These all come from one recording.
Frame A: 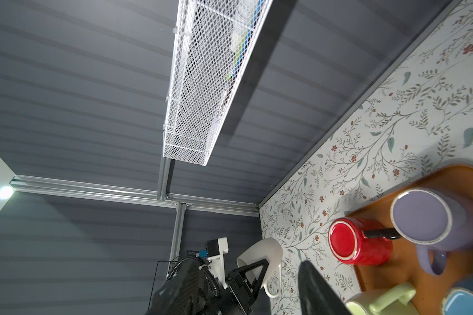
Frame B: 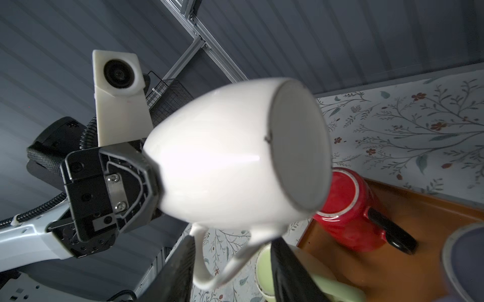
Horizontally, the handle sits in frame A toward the right.
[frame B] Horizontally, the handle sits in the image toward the right.
